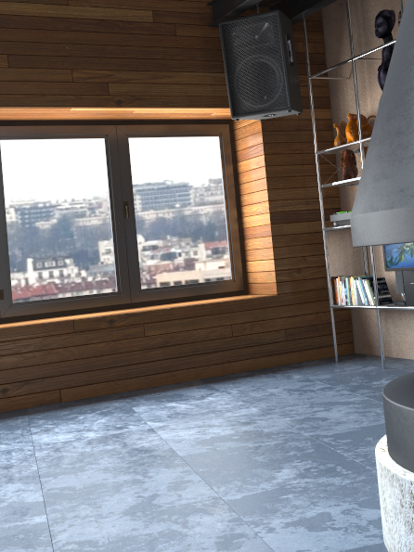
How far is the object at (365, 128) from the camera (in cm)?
585.3
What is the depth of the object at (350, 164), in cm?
604.8
